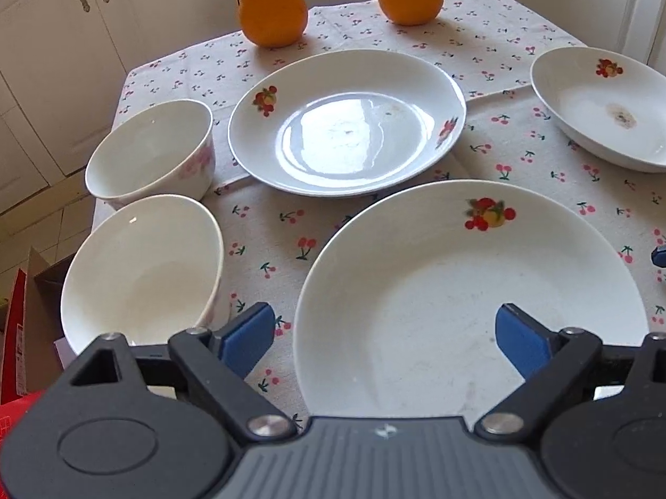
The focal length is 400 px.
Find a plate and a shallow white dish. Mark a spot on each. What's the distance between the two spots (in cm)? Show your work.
Plate: pixel (350, 122), depth: about 32.7 cm
Shallow white dish: pixel (619, 108), depth: about 32.9 cm
Gap across the image: about 25.9 cm
Depth gap = 32.9 - 32.7 = 0.2 cm
Total distance = sqrt(gap across the image^2 + depth gap^2) = sqrt(25.9^2 + 0.2^2) = 25.9 cm
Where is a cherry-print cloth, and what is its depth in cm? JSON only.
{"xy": [486, 41], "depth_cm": 42.4}
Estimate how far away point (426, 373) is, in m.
0.192
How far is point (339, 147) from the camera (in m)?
0.309
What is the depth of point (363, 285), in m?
0.214
